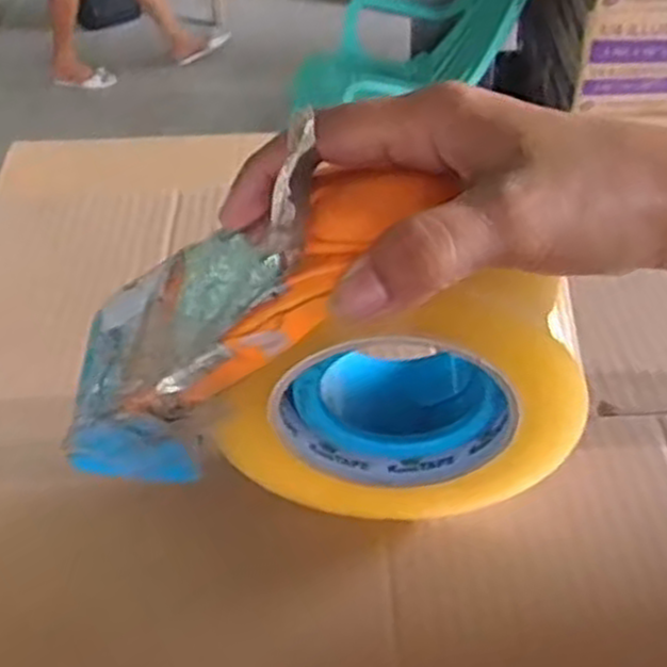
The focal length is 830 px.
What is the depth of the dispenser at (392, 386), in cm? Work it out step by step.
Endpoints: (74, 393), (588, 393)
True span: about 17.1 cm
Span in pixels = 588 - 74 = 514 px
Depth = focal length * true span / span in pixels = 830 * 17.1 / 514 = 27.6 cm
